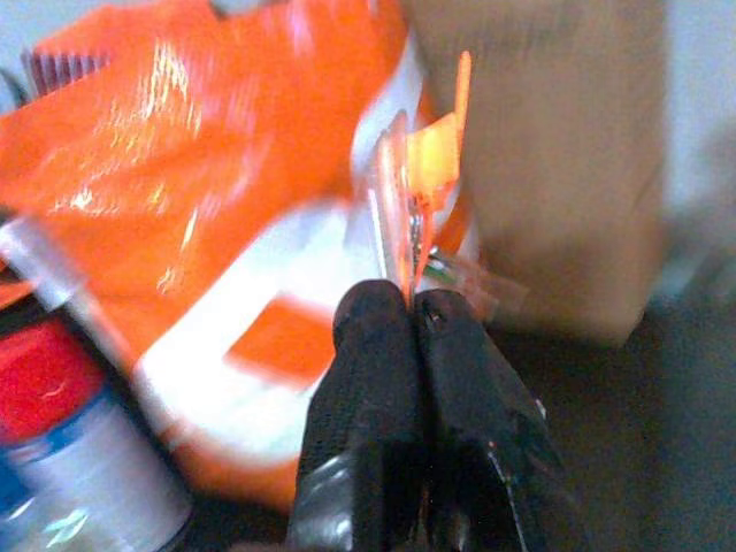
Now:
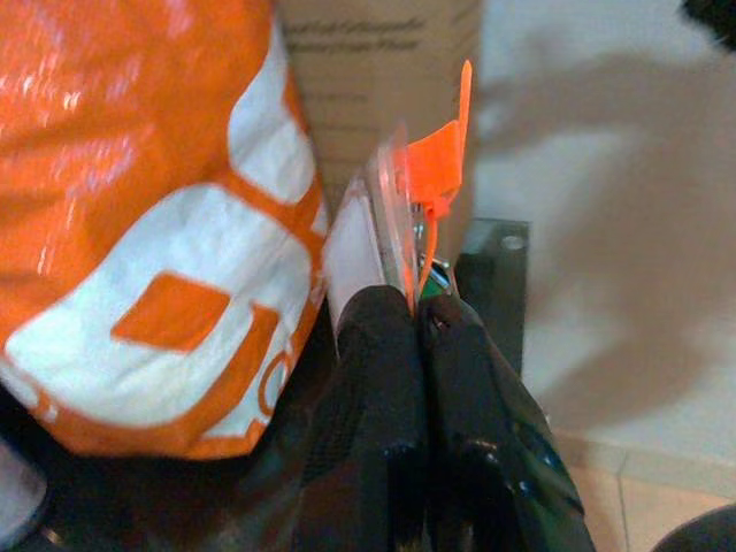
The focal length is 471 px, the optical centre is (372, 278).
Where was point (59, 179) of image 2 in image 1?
[180, 199]
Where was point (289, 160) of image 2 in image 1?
hidden
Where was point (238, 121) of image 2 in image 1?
[363, 135]
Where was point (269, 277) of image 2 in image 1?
hidden
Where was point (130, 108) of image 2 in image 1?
[248, 128]
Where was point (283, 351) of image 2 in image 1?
hidden
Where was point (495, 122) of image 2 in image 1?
[697, 128]
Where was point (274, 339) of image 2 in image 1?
hidden
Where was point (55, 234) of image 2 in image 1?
[176, 252]
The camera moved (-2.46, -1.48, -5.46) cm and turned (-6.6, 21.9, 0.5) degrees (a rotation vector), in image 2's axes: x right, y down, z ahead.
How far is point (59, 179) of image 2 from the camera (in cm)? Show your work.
Match in image 1: (180, 199)
Lens distortion: small
Without the rotation = (180, 199) rotated by (6.6, -21.9, -0.5) degrees = (-98, 112)
Parallax in x = -98 − 59 = -157 px
Pixels from centre = -98 − 372 = -470 px
Depth = (focal length × move right − pixels from centre × move ahead) / parallax = (471 × (-2.46) − (-470) × (-5.46)) / (-157) = (-1158.66 − 2566.2) / (-157) = -3724.86 / (-157) = 23.7 cm
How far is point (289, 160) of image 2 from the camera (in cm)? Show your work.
Match in image 1: hidden, so can't triangulate
Estimated depth ≈ 39.1 cm
